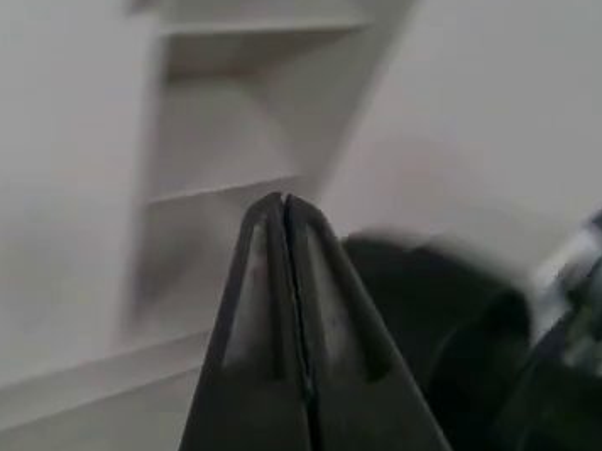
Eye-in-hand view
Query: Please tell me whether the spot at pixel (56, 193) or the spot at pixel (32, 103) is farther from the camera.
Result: The spot at pixel (56, 193).
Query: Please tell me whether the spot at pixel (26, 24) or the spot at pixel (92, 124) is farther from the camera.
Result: The spot at pixel (92, 124).
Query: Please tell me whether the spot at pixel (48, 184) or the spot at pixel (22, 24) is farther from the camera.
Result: The spot at pixel (48, 184).
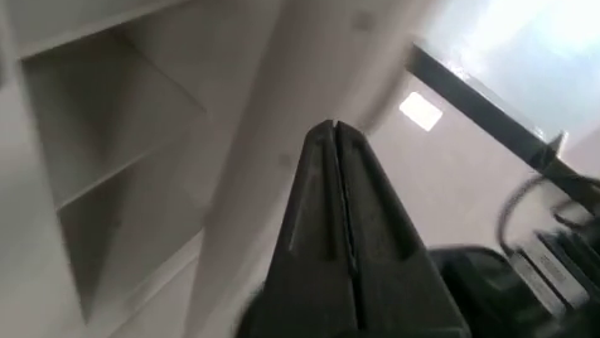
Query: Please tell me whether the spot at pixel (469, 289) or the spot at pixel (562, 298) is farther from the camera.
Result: The spot at pixel (469, 289).
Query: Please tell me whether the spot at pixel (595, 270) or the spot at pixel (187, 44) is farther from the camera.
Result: The spot at pixel (187, 44).
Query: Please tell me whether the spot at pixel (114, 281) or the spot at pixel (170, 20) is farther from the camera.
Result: The spot at pixel (114, 281).
